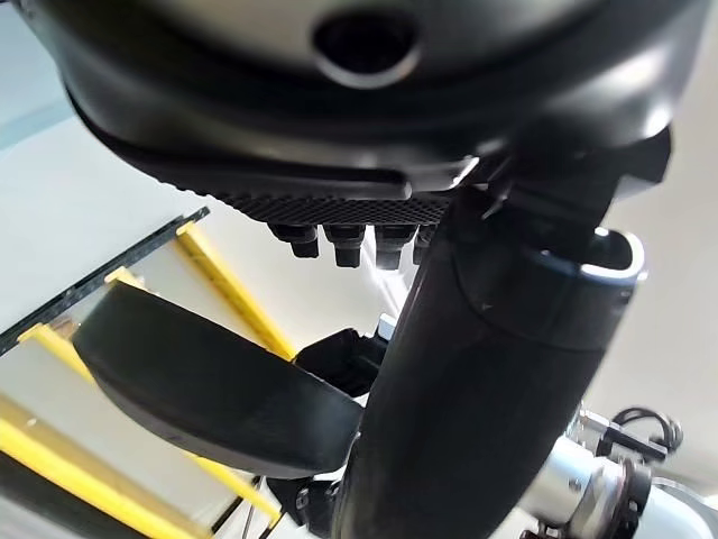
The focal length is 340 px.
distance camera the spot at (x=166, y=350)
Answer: The spot at (x=166, y=350) sits about 14.6 cm away.
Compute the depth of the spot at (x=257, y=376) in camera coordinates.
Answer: It's 15.9 cm away.
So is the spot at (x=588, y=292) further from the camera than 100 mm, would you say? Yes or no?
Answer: no
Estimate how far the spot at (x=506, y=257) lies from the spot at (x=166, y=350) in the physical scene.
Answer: About 14.4 cm apart.
